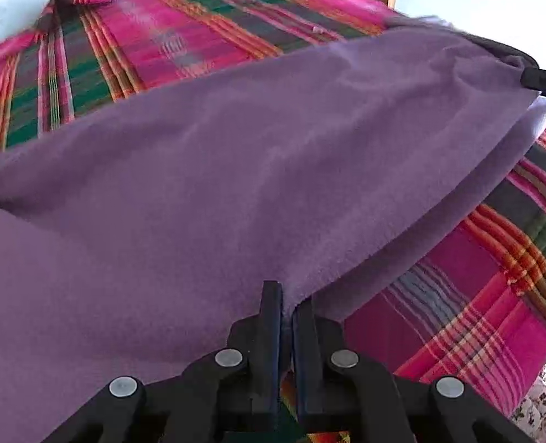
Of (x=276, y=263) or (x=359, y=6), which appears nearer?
(x=276, y=263)

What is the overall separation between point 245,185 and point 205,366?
0.105 meters

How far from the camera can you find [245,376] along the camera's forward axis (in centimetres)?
7.8

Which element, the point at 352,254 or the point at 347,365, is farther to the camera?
the point at 352,254

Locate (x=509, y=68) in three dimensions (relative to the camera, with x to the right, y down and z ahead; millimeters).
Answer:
(200, -127, 214)

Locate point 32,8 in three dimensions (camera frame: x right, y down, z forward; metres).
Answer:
(-1.031, -0.873, 0.946)

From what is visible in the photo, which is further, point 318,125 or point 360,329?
point 318,125

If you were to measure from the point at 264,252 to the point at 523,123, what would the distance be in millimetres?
234

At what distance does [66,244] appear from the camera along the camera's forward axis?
0.155 metres

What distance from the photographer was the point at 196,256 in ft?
0.491

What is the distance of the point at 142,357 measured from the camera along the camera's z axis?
0.412 feet

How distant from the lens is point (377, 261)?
0.501ft

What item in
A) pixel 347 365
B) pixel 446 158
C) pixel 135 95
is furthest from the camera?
pixel 135 95

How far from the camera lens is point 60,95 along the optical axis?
27.1 centimetres

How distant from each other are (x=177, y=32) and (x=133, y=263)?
30.8 centimetres

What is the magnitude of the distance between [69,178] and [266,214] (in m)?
0.119

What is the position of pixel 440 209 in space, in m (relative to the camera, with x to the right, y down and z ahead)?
(0.090, -0.006, 0.169)

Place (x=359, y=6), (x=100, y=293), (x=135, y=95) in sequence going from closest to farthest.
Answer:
(x=100, y=293) → (x=135, y=95) → (x=359, y=6)

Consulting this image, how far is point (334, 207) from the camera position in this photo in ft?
0.524

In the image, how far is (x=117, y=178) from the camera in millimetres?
175

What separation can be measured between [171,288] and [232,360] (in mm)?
69

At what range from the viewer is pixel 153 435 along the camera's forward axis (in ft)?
0.220

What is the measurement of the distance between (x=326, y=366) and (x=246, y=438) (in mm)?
63
